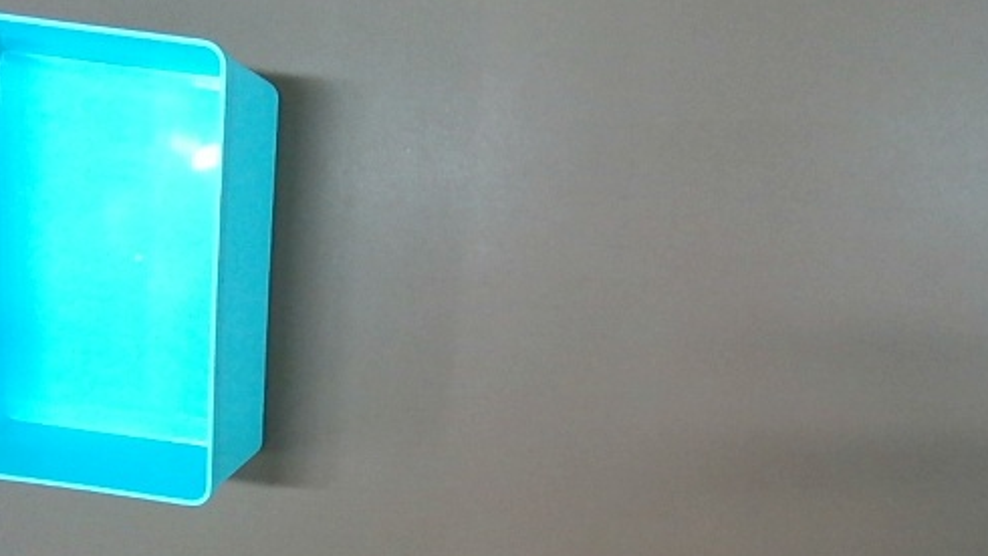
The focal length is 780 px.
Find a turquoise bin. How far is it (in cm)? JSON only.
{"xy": [119, 146], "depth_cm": 61.5}
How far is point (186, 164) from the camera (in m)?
0.616
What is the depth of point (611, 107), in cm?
60.2
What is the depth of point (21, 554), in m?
0.682
